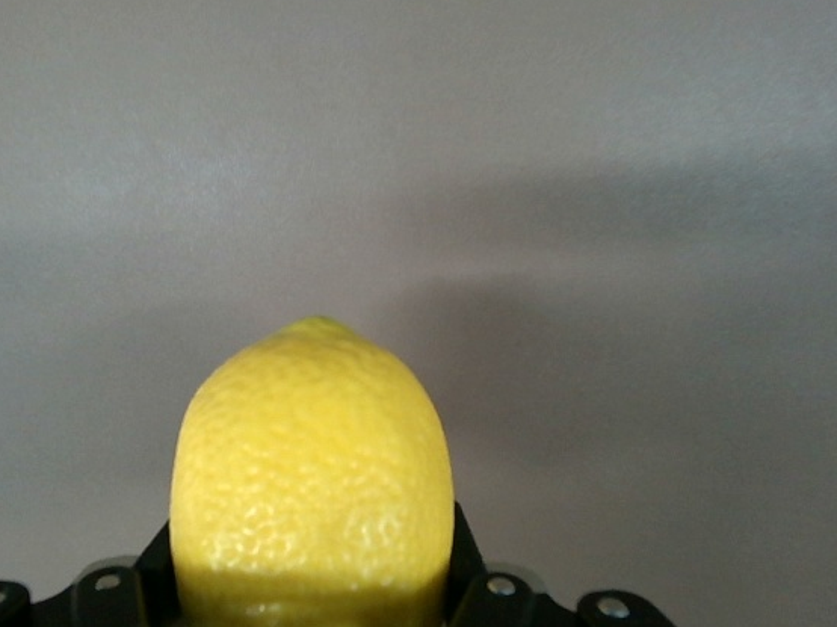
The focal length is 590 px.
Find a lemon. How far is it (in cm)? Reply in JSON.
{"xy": [311, 511], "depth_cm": 10.3}
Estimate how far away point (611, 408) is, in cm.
26.2
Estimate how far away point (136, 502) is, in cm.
28.9
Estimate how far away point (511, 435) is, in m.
0.268
